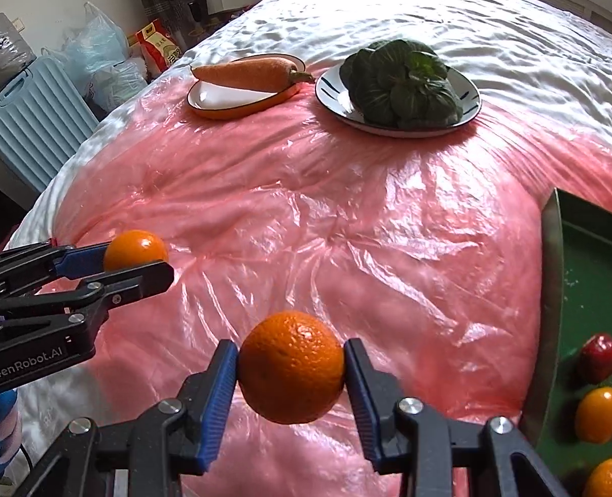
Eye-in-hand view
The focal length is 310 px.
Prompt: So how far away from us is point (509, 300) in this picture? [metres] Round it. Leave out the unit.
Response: 0.17

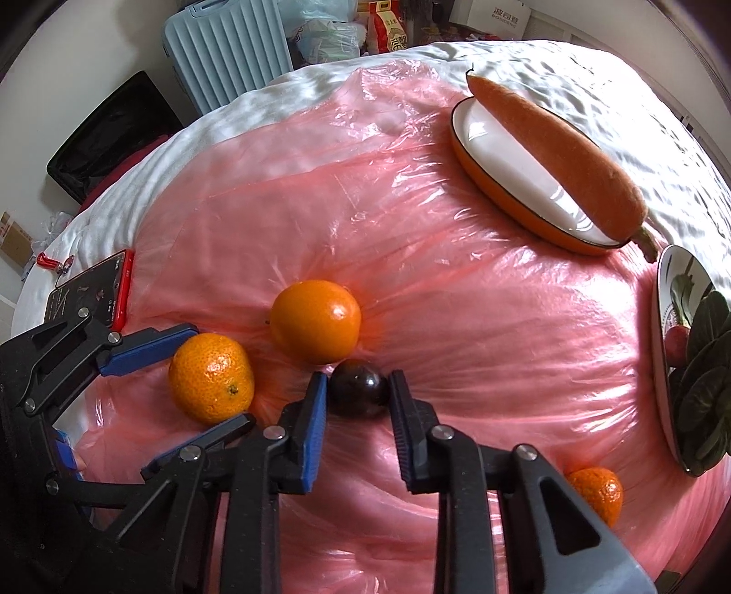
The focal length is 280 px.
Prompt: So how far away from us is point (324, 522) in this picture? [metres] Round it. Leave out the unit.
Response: 0.10

